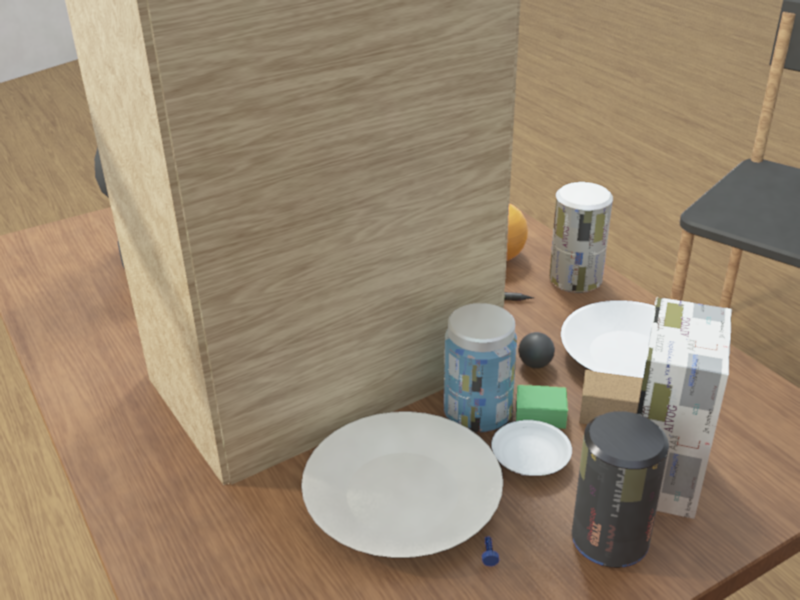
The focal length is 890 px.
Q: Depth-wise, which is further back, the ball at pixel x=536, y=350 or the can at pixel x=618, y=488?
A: the ball
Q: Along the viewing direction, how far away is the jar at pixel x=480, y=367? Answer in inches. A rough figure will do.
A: 33 inches
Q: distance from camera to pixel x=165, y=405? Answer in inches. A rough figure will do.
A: 37 inches
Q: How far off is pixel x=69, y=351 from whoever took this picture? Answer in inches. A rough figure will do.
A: 40 inches
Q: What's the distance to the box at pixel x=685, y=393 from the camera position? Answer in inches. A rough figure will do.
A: 28 inches
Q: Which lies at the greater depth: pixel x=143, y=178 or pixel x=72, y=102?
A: pixel x=72, y=102
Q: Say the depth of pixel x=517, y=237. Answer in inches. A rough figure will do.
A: 44 inches
